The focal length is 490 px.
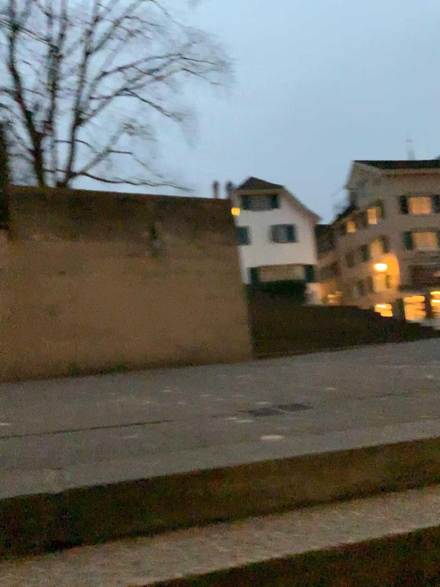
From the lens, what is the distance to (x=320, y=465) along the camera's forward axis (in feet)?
5.52

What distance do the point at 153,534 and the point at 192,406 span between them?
2174 mm

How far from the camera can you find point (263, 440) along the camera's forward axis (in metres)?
1.87

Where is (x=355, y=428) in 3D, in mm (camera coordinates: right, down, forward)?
(543, 565, 1953)

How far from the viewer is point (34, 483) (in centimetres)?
149

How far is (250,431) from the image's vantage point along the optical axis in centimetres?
221

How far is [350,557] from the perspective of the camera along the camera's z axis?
1382 mm

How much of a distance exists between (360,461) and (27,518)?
1099mm

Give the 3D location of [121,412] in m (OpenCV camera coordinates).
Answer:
(-0.69, 0.89, 3.46)

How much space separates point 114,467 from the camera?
1576 mm

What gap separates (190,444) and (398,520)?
2.66ft

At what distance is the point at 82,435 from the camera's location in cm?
273

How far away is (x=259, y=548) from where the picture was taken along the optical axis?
1341 mm

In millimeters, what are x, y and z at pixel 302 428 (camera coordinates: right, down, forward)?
(356, 603, 2086)

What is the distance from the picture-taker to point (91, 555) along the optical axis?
1.32m
